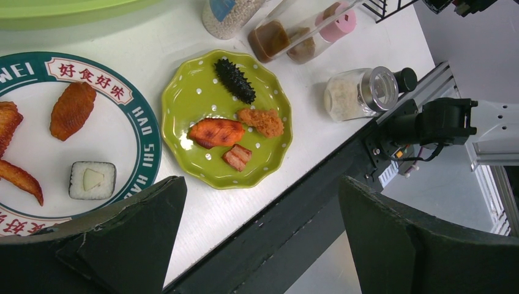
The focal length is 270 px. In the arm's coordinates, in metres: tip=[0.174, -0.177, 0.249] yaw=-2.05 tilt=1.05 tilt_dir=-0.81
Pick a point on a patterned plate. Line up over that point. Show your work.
Patterned plate: at (197, 98)
Going straight down, the gripper lands at: (176, 176)
Gap right in the picture ≈ 0.022 m
Gap up in the picture ≈ 0.106 m
Picture right, in the arm's axes = (cos(yaw), sin(yaw)) = (cos(-2.05), sin(-2.05)) = (-0.461, -0.887)
Picture up, in the arm's axes = (-sin(yaw), cos(yaw)) = (0.887, -0.461)
Move = gap right * picture right + gap up * picture up = 0.022 * (-0.461, -0.887) + 0.106 * (0.887, -0.461) = (0.084, -0.068) m
Target = tip + move = (0.174, -0.177) + (0.084, -0.068) = (0.258, -0.245) m
Distance to move = sqrt(0.084^2 + (-0.068)^2) = 0.108 m
Lined up before moving (within 0.02 m)? 0.108 >= 0.02, so no
